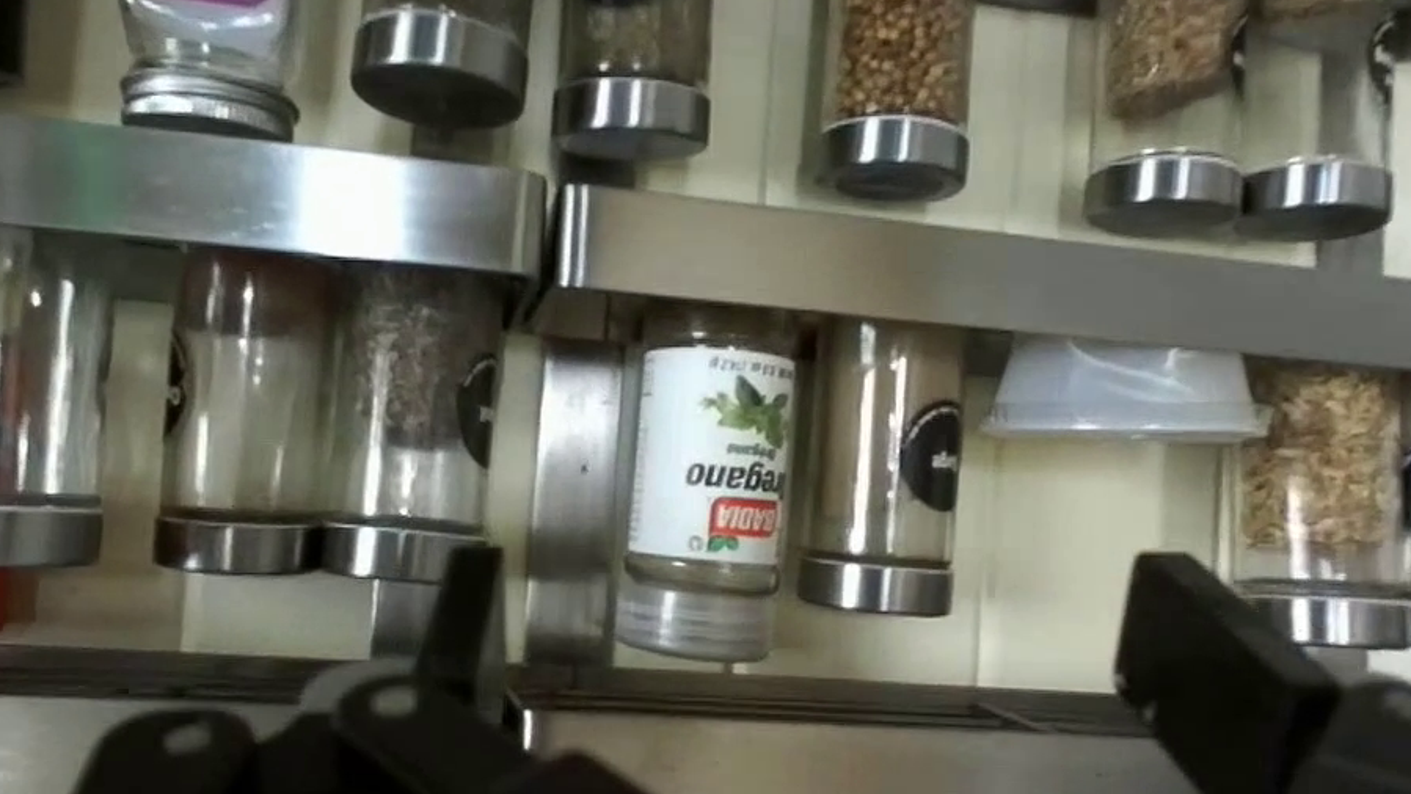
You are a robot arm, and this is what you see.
Let me know whether the white oregano label seen at (716, 415) exceeds 0.8 inches in width. Yes
Estimate, in the real 3D scene, the distance from the spice bottle seen at (633, 112) to the white oregano label seen at (716, 415). The distance is about 3.3 inches.
